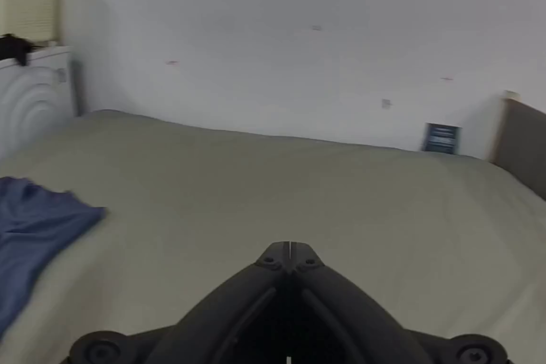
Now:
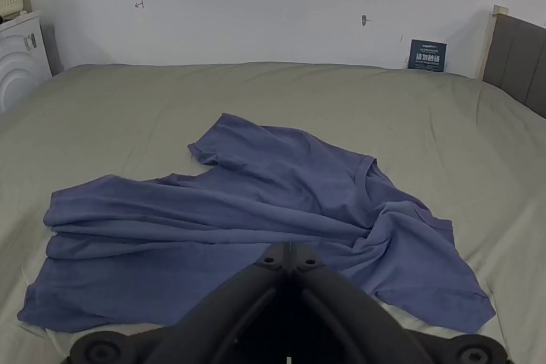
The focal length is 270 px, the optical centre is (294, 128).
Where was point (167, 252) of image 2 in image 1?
hidden
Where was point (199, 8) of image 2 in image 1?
[231, 76]
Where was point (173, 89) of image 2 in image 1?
[204, 156]
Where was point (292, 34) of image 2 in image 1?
[317, 111]
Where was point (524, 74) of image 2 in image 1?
[530, 158]
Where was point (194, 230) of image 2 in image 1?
hidden
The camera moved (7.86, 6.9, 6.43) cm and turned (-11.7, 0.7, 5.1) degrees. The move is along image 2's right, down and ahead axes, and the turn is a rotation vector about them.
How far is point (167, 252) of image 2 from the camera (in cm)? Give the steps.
Match in image 1: hidden, so can't triangulate
Depth by eye ≈ 32.3 cm
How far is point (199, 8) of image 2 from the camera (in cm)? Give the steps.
Match in image 1: (231, 76)
Lens distortion: too large to triangulate
Depth by eye ≈ 101.3 cm
